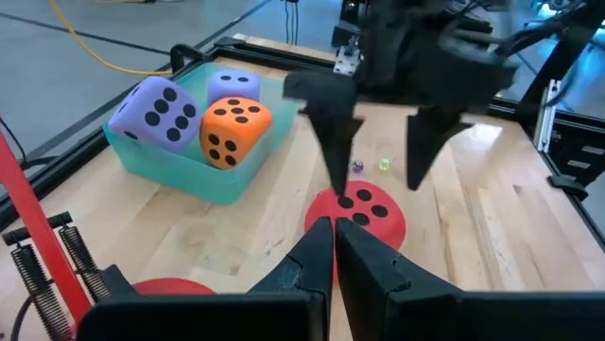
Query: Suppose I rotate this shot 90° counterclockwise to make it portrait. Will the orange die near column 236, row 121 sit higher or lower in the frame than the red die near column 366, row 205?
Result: lower
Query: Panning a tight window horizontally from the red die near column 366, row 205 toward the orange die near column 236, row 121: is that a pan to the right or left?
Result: left
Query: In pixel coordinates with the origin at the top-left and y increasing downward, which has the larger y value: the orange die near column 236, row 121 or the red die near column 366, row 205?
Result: the red die
